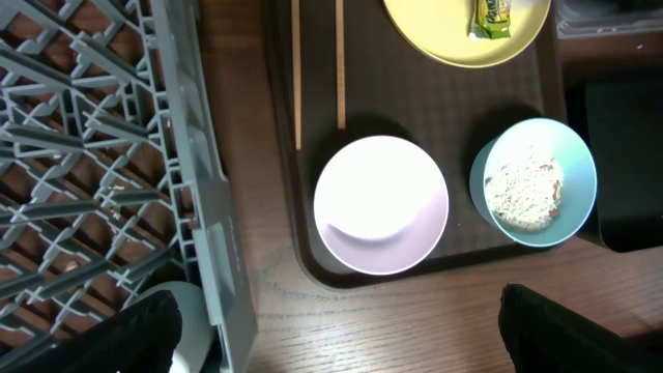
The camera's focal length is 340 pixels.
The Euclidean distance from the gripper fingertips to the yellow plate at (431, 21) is 0.34 m.
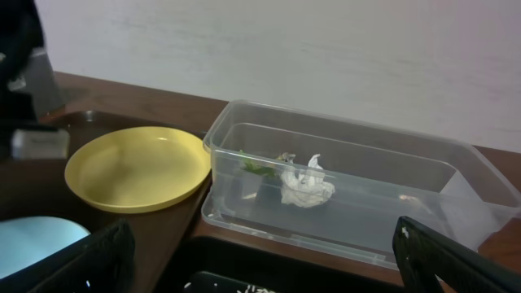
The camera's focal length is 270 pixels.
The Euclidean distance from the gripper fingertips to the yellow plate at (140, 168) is 0.32 m.
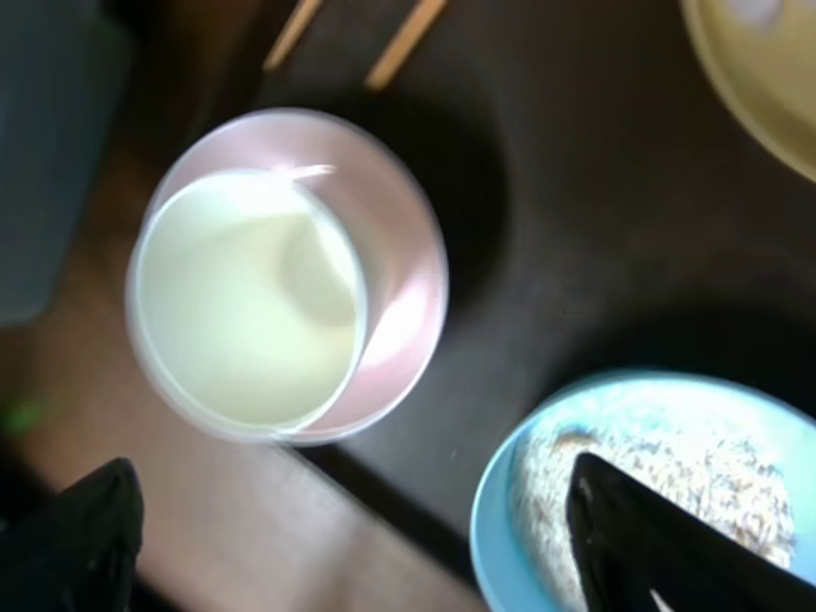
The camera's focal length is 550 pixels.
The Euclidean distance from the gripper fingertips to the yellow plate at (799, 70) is 0.20 m.
